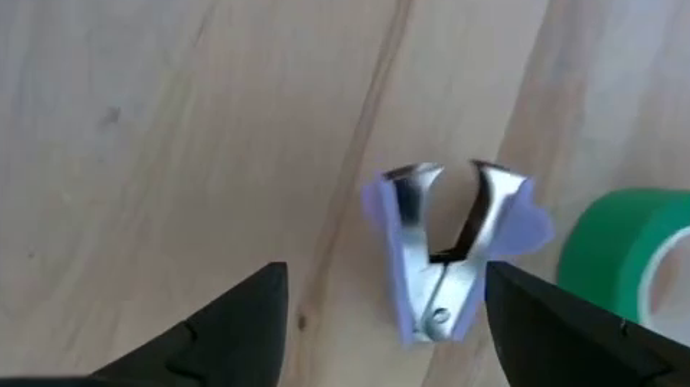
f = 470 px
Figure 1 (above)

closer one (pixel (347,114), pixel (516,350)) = pixel (516,350)
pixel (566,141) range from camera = 14.9 centimetres
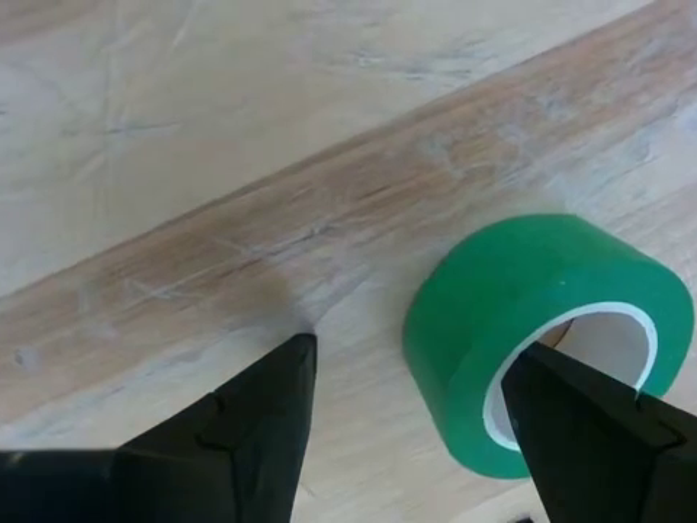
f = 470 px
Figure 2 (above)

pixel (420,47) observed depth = 7.6 centimetres
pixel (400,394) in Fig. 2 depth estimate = 11.8 centimetres
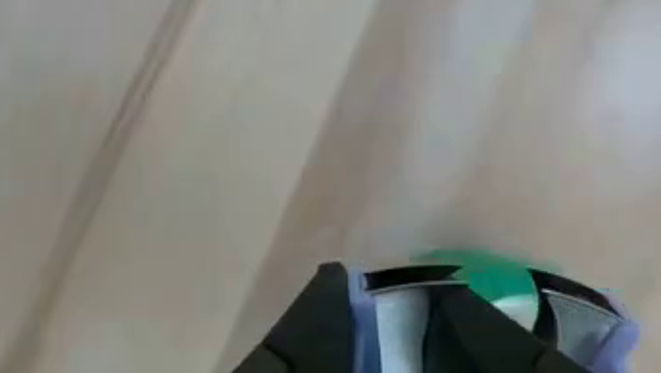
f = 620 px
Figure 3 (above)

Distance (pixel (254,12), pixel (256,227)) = 5.2 centimetres
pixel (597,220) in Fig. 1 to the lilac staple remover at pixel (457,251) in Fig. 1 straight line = 5.1 centimetres
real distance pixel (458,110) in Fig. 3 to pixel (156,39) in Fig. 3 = 8.4 centimetres
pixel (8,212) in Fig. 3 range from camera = 12.9 centimetres
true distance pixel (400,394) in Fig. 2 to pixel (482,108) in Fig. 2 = 7.1 centimetres
